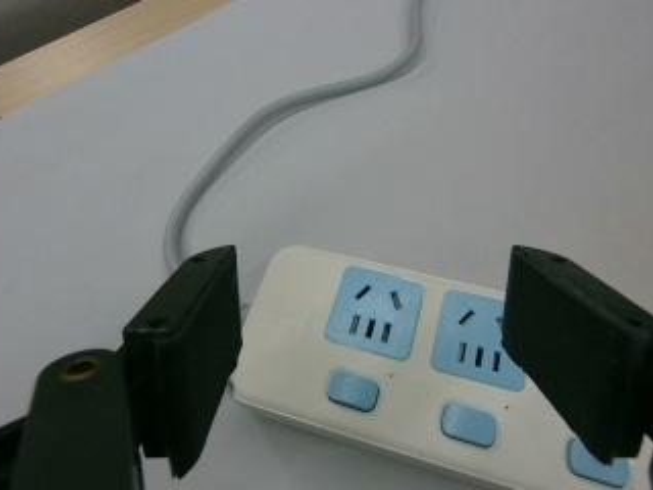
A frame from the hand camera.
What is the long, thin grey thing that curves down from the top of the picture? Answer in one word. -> Cable
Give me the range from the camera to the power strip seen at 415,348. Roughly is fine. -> 0.17 meters
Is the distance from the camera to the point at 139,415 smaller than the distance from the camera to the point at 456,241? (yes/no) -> yes
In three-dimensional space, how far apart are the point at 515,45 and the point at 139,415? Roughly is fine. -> 0.33 meters
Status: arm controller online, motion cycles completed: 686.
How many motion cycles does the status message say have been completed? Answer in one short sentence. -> The status message says 686 motion cycles have been completed.
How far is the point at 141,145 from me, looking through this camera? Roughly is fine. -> 0.28 meters
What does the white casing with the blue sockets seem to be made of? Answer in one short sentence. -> It seems to be made of hard plastic.
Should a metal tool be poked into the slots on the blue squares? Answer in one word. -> No
